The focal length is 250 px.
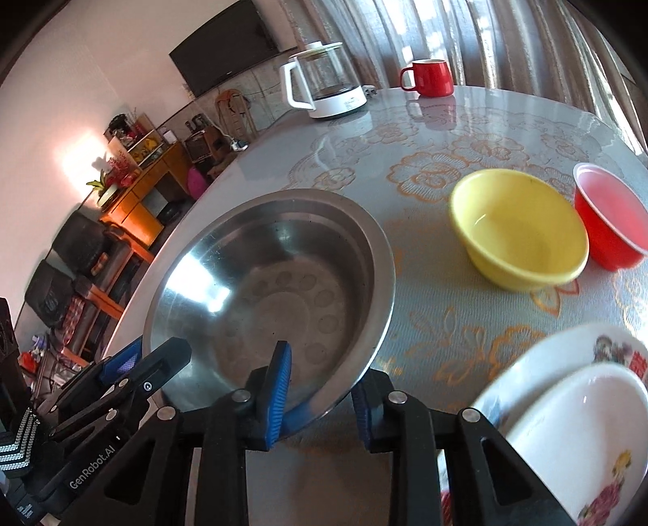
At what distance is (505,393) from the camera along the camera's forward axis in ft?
0.260

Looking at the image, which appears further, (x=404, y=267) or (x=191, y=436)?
(x=404, y=267)

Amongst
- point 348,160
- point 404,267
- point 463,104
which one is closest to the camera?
point 404,267

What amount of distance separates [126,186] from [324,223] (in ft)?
9.121

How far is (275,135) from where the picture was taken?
1.692 feet

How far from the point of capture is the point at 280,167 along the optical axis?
38.6 cm

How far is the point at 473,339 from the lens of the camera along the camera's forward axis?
0.135m

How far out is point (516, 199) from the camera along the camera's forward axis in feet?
0.528

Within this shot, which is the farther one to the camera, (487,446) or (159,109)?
(159,109)

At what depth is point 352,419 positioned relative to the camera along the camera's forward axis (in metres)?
0.130

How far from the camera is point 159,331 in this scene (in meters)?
0.141

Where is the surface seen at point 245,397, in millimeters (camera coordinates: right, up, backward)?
(-26, -45, -72)

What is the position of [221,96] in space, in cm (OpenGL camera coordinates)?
(-87.3, 148.3, -169.2)

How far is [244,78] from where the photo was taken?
1565 mm

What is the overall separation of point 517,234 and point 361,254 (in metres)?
0.148

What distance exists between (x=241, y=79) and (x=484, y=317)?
2.261 metres

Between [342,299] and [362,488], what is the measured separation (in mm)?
122
